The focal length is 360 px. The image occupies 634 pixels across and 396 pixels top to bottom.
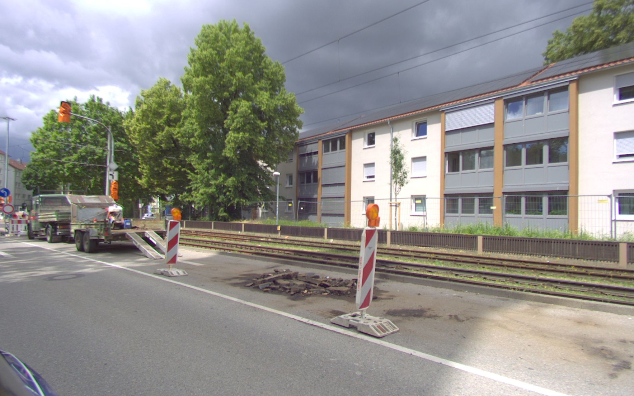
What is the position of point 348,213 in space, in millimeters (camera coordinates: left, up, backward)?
(-2639, -1291, -29720)

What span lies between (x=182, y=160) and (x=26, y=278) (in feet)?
97.6

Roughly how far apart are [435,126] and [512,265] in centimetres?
1562

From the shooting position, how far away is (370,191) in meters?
28.3

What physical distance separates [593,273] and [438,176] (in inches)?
604

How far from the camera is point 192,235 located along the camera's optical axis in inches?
934

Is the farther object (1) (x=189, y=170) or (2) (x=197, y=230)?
(1) (x=189, y=170)

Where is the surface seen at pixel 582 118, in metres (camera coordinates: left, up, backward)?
(-12.95, 3.79, -17.49)

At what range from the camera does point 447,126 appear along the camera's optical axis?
897 inches

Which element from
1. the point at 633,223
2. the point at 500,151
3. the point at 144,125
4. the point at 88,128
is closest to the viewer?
the point at 633,223

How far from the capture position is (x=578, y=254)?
35.6 feet

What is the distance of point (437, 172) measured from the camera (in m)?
23.6

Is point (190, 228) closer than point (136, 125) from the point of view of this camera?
Yes

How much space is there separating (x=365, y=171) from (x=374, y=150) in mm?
1870

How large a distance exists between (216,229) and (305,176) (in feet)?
35.8

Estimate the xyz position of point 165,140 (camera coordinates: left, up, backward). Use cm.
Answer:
(1397, 517, -3304)

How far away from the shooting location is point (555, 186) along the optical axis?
17.8 meters

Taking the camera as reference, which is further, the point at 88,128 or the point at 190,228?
the point at 88,128

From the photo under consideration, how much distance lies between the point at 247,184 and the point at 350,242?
51.8ft

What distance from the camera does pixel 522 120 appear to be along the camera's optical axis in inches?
760

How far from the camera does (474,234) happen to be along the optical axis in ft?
43.0

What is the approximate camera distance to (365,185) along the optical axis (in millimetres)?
28723

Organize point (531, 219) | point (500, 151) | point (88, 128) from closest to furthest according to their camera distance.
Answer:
1. point (531, 219)
2. point (500, 151)
3. point (88, 128)
